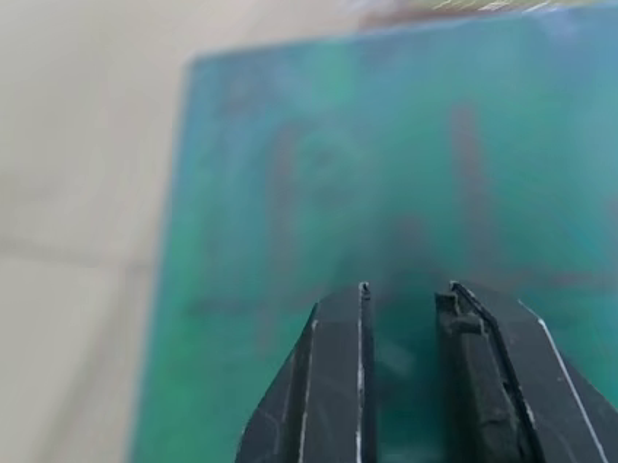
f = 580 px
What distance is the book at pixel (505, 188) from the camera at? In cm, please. roughly 10.9 cm
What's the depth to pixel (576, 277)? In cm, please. roughly 9.8 cm
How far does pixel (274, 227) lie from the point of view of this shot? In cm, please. roughly 11.7 cm
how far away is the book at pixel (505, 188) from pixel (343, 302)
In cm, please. roughly 4.6 cm
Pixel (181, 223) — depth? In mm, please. roughly 121 mm
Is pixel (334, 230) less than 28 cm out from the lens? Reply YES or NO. YES
